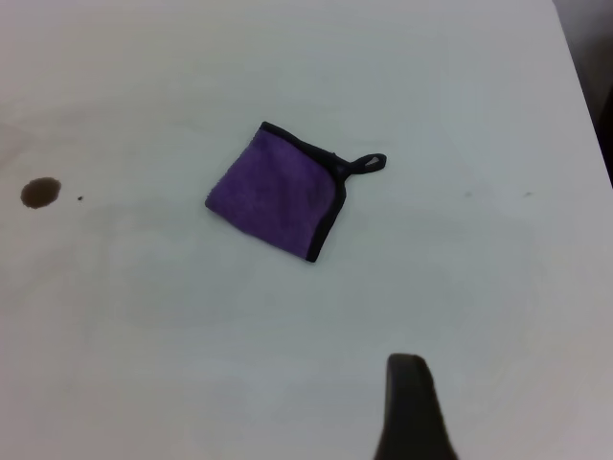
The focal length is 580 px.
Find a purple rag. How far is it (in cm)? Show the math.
Position in the image: (278, 191)
Opposite edges: (247, 146), (338, 213)
Apparent size = sqrt((338 - 247)**2 + (213 - 146)**2) = 113 px
Actual size ~ 11.4 cm
Depth = focal length * actual size / apparent size = 580 * 11.4 / 113 = 58.5 cm
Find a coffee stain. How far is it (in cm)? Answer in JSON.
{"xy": [40, 193], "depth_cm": 55.5}
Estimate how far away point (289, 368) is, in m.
0.475
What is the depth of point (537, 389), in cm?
47.2
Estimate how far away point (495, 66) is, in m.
0.661
